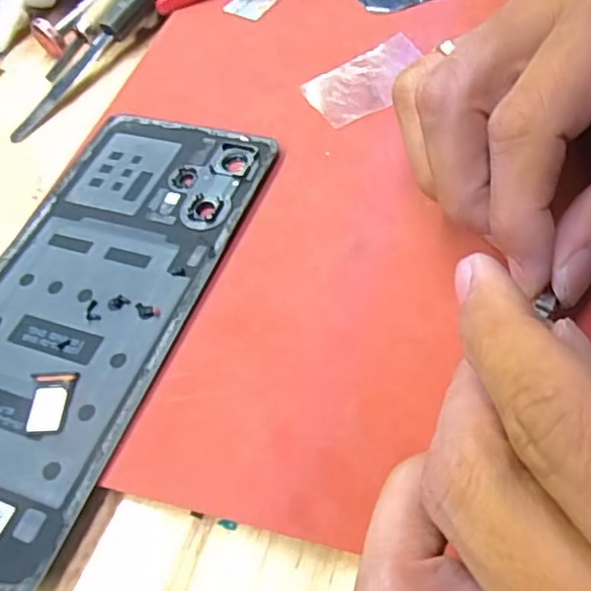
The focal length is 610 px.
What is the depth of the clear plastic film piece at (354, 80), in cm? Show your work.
Endpoints: (313, 108), (421, 52)
Physical size ≈ 4.8 cm
Apparent size = √((421 - 313)² + (108 - 52)²) = 122 px
Depth = focal length × physical size / apparent size = 610 × 4.8 / 122 = 24.0 cm
